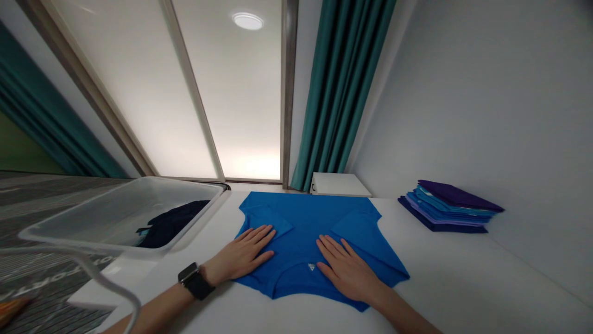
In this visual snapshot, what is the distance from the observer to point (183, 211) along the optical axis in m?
0.56

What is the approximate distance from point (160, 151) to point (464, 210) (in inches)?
100.99

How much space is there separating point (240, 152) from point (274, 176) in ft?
1.98

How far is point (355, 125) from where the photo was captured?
46.29 inches

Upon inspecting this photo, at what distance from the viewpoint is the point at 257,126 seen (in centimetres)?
145.6

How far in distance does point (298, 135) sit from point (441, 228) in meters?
1.15

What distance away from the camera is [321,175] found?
4.577ft

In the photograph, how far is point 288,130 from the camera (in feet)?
4.45

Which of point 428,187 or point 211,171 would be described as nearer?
point 428,187

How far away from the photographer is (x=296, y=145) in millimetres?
1373

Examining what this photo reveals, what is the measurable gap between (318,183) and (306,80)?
103.2 cm

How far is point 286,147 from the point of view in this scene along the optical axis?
1.48 meters

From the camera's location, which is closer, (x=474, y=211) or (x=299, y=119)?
(x=474, y=211)

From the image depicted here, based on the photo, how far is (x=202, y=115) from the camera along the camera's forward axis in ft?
4.66

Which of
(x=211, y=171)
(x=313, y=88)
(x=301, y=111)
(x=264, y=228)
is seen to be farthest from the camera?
(x=211, y=171)

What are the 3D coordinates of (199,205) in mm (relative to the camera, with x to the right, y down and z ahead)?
(-402, 201, 607)

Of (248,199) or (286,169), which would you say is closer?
(248,199)

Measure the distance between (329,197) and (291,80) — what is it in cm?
117.8

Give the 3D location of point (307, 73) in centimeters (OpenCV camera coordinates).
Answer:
(7.8, -86.4, 98.8)

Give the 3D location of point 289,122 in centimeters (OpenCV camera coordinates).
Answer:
(-6.3, -55.9, 130.5)

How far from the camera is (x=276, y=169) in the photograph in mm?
1859

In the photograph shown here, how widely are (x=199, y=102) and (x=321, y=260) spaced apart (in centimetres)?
174.8

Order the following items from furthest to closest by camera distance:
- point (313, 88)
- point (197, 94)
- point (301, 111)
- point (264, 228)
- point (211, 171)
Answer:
point (211, 171) > point (197, 94) > point (301, 111) > point (313, 88) > point (264, 228)
